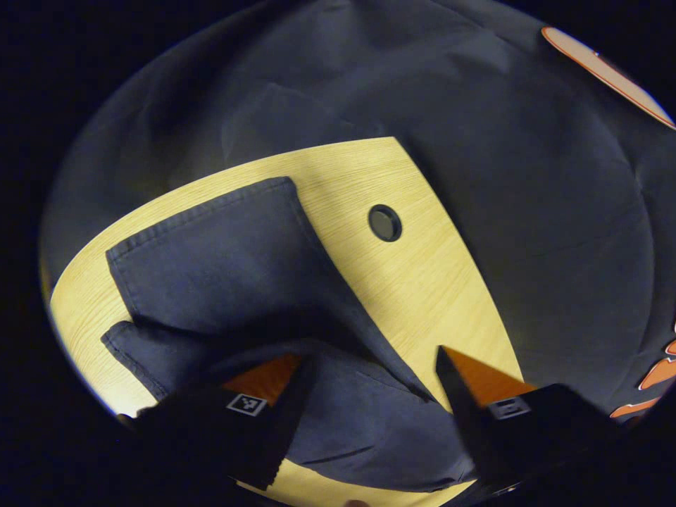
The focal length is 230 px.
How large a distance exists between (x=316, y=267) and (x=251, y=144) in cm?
46.4

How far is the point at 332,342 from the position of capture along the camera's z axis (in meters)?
0.229

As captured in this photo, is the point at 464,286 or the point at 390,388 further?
the point at 464,286

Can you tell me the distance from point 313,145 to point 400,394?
0.576m

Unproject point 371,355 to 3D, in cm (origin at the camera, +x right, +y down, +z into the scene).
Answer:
(3.5, 13.9, 24.1)

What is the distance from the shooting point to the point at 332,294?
9.74 inches

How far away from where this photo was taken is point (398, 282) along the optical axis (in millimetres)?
296

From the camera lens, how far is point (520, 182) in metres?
0.239

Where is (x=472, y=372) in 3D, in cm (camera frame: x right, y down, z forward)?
(7.0, 7.5, 9.0)

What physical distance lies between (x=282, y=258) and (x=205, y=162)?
0.546 metres

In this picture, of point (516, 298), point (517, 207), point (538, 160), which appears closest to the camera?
point (538, 160)

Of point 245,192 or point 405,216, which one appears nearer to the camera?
point 245,192

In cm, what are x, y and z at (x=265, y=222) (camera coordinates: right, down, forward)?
(-7.9, -3.7, 23.5)

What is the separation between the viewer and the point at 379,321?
26.4cm

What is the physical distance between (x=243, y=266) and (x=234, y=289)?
0.091ft

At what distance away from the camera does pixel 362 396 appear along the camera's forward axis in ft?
0.709

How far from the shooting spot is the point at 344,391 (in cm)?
21.2

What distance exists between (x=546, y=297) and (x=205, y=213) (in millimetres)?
516

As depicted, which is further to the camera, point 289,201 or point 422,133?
point 422,133

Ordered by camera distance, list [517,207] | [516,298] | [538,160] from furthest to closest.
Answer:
[516,298] → [517,207] → [538,160]

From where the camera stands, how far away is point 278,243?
236 millimetres

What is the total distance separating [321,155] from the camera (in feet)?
0.980

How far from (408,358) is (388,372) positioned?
41 millimetres
